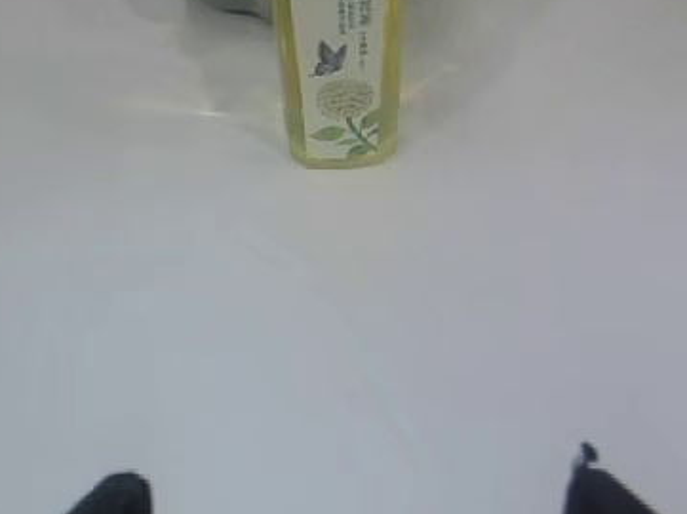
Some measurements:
Of the bottle at <337, 19> and the spot at <69, 2>, the one in front from the camera's view is the bottle at <337, 19>.
The spot at <665, 297> and the bottle at <337, 19> are 0.199 m apart.
From the camera, the spot at <625, 143> is more distant than the spot at <665, 297> by 0.069 m.
In camera coordinates, the spot at <153, 259> has a depth of 0.463 m.
Along the camera's viewing axis, the spot at <282, 494> is 0.378 m out.
From the lens, the spot at <404, 94> is about 0.542 m away.
